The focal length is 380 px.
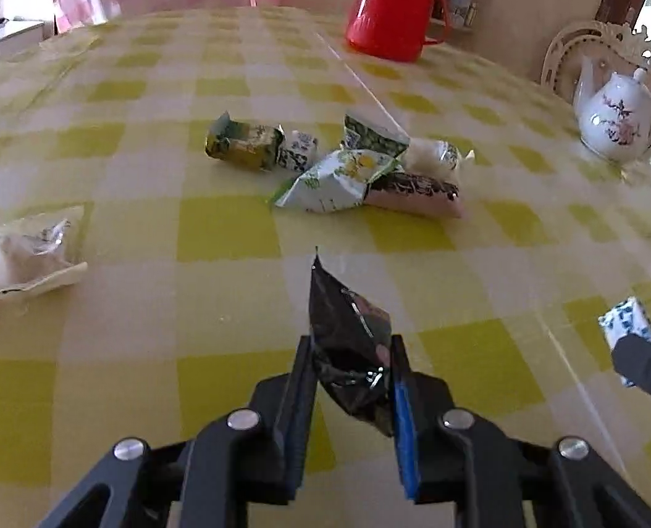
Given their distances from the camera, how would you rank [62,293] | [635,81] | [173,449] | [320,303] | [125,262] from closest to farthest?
[173,449], [320,303], [62,293], [125,262], [635,81]

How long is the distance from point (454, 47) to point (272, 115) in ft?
2.358

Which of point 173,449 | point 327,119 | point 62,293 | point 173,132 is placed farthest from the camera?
point 327,119

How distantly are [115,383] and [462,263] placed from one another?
19.8cm

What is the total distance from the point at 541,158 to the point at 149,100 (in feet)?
1.418

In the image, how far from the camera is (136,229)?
19.3 cm

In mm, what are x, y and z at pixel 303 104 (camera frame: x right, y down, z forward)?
(-23, -155, 347)

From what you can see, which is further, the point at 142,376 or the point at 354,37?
the point at 354,37

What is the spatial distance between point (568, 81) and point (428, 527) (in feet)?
4.589

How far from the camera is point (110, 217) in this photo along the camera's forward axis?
7.65 inches

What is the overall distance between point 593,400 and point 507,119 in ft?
1.381

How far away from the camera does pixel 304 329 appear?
0.557ft

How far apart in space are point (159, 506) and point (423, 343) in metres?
0.139

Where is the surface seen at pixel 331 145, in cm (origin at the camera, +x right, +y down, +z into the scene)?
(0.4, -9.6, 29.6)

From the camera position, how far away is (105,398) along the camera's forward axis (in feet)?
0.415

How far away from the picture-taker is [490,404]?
156 millimetres

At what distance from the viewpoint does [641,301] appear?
0.233 metres

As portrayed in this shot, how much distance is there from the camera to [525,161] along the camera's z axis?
0.367m

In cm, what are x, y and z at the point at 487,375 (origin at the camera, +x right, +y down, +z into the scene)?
(7.8, 5.5, 16.7)

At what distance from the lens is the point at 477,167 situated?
324 mm

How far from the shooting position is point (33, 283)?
0.141 metres

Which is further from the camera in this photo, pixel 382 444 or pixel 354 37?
pixel 354 37

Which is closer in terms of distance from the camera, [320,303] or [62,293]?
[320,303]
